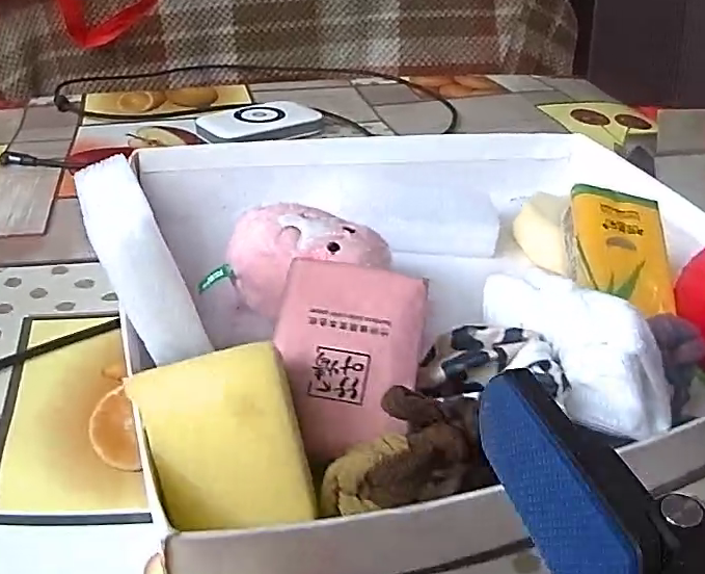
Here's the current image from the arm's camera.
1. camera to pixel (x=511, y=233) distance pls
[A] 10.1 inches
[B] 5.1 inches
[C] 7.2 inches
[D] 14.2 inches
D
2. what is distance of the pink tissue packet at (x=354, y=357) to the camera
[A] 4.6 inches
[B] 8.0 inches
B
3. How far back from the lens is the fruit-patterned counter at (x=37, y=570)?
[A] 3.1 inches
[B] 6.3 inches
B
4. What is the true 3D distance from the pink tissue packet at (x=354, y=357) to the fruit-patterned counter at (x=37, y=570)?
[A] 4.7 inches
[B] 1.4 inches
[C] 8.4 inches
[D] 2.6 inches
A
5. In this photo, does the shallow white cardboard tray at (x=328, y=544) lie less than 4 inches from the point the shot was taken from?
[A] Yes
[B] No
B
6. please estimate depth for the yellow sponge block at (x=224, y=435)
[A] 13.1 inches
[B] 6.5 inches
B
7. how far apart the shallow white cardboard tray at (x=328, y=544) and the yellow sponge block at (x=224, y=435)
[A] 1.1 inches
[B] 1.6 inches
B
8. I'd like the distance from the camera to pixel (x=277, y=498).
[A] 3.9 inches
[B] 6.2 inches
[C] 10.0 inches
B
